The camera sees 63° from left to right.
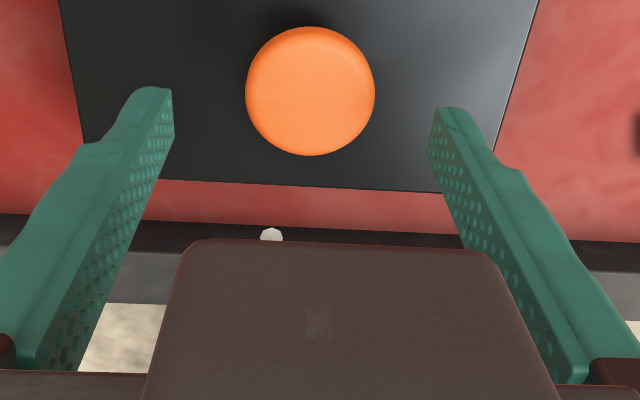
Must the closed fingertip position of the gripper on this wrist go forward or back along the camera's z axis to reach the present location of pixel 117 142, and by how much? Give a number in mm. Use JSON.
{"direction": "back", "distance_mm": 40}

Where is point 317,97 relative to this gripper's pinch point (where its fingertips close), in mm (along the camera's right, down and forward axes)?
(4, -9, 8)

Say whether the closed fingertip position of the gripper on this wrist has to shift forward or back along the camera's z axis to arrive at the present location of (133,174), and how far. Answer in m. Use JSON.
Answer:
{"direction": "back", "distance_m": 0.046}

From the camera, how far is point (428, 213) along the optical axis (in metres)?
0.315

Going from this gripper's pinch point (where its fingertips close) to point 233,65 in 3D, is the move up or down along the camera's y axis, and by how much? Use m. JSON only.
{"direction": "up", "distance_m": 0.029}

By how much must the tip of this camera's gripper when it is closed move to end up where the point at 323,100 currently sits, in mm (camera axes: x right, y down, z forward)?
(6, -8, 9)

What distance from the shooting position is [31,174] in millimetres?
291

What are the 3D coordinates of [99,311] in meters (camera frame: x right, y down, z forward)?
(-0.043, 0.022, 0.104)

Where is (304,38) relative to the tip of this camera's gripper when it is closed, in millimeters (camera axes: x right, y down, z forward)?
(0, -26, -2)

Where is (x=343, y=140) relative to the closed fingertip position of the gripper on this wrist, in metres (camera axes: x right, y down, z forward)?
(0.013, 0.004, 0.018)

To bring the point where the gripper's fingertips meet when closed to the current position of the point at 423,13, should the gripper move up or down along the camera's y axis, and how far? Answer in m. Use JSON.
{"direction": "up", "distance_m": 0.046}

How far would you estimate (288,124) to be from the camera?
0.180m

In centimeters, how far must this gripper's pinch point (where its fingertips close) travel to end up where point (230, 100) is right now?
6.2

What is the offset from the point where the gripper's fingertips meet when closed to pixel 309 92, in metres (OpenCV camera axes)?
(0.002, -0.011, 0.007)

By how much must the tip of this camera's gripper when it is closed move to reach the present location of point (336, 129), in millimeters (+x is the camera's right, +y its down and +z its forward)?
(11, 0, 15)

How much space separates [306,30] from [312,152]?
0.042 metres

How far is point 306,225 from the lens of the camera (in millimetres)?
317

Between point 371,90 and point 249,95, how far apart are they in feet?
0.133

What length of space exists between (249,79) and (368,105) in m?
0.040

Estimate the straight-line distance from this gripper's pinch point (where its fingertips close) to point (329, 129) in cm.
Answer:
1.7
